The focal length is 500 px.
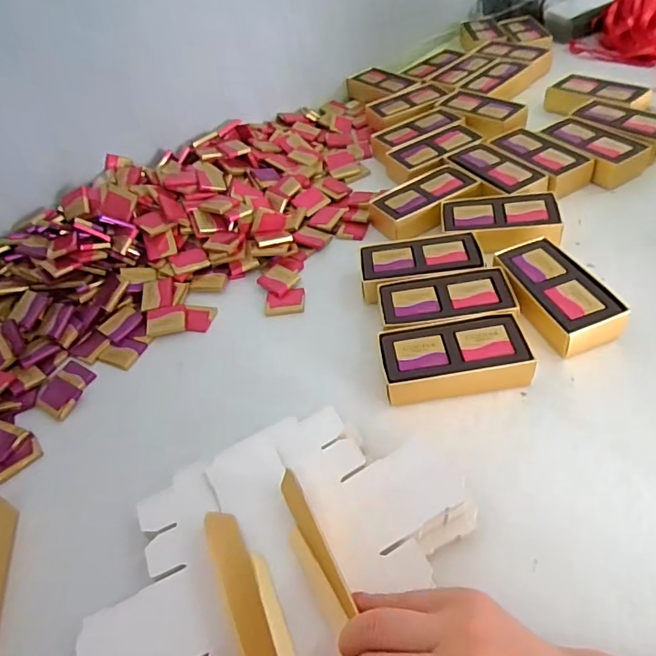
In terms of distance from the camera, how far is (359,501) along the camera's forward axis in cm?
33.0

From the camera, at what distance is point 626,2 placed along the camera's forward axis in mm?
767

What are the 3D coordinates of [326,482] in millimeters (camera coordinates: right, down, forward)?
(-1, 106, 341)

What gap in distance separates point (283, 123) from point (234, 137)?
0.091 metres

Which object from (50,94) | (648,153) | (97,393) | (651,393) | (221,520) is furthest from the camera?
(50,94)

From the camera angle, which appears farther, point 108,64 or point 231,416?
point 108,64

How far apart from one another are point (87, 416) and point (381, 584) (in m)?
0.302

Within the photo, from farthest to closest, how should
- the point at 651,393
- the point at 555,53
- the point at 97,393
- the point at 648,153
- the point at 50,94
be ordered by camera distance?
the point at 555,53 > the point at 50,94 > the point at 648,153 > the point at 97,393 > the point at 651,393

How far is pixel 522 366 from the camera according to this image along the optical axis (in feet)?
1.251

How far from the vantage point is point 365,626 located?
0.243 meters

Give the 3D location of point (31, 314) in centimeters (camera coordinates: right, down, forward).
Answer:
(-30.8, -1.4, 51.9)

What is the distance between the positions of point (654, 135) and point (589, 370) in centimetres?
33.4

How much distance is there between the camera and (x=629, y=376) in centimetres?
39.3

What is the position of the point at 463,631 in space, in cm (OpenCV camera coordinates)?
(6.1, 13.6, 22.4)

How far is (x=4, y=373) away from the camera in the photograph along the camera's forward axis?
0.474 metres

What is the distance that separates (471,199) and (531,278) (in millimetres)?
134

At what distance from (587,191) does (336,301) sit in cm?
30.8

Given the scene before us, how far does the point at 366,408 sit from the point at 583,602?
0.626ft

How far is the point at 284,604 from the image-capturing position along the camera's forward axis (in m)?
0.297

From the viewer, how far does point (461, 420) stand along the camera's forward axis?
1.259 ft

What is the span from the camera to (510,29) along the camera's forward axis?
846 millimetres

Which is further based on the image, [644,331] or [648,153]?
[648,153]

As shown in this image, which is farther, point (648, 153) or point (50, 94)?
point (50, 94)
